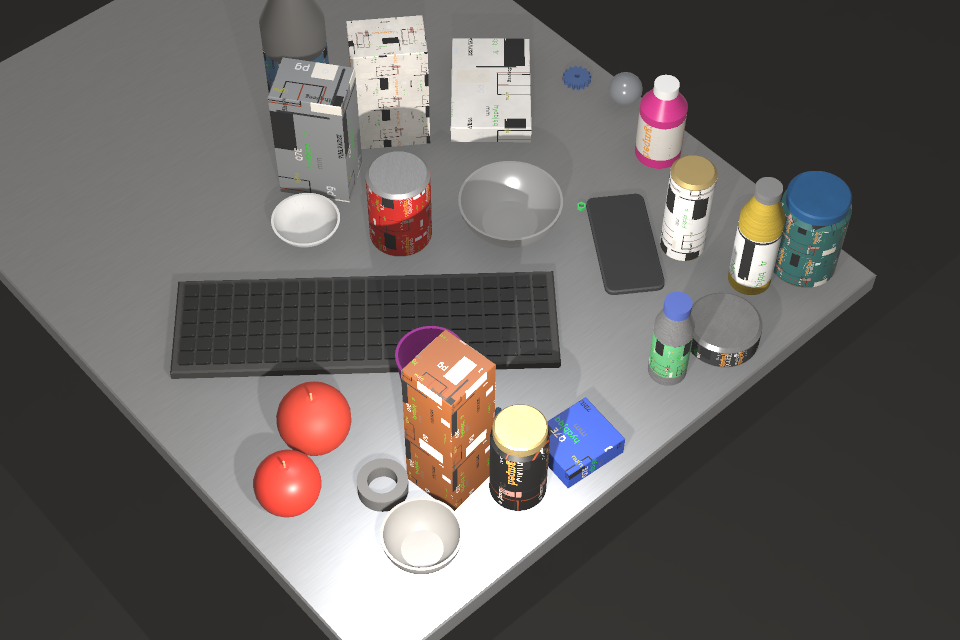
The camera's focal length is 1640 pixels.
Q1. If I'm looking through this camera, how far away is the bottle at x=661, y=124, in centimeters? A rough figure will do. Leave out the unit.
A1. 196

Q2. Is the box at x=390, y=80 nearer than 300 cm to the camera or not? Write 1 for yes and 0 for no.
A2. 1

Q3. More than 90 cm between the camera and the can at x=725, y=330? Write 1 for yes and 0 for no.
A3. 1

